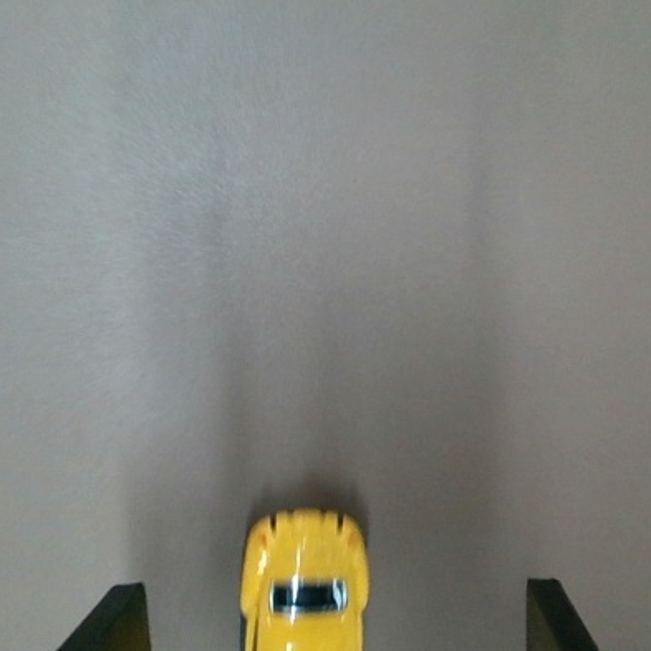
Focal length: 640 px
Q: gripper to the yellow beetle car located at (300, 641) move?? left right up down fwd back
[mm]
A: 14 left, 32 down, 30 forward
